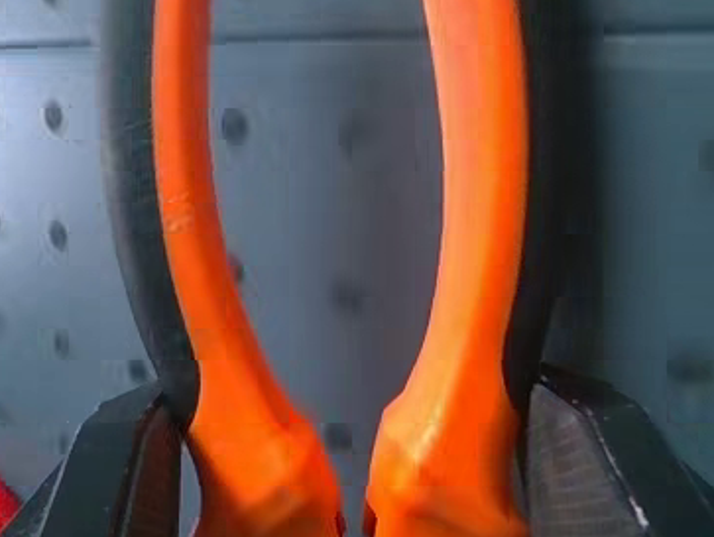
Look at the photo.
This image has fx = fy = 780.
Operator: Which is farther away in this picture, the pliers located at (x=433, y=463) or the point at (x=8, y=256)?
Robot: I'd go with the point at (x=8, y=256).
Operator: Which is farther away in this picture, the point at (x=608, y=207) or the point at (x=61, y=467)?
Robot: I'd go with the point at (x=608, y=207).
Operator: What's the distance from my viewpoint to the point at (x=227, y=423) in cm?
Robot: Roughly 8.5 cm from the viewpoint.
